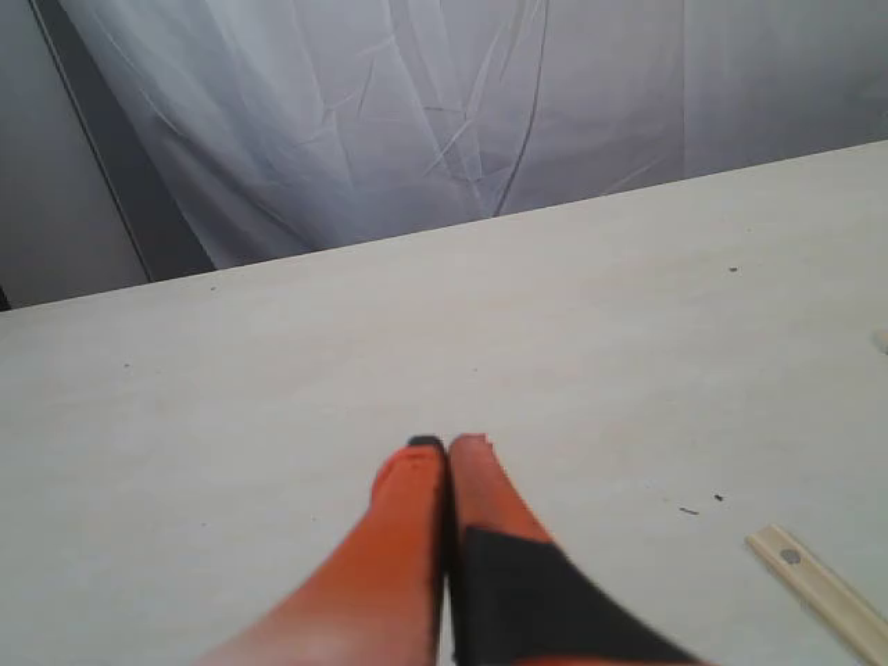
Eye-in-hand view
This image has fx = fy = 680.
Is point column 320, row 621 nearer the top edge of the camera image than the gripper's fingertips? no
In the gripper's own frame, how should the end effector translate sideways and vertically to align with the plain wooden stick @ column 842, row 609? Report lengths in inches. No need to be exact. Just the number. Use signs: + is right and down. [6, 6]
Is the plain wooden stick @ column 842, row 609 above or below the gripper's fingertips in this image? below
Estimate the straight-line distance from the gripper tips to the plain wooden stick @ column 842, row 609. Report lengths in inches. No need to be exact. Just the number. 10
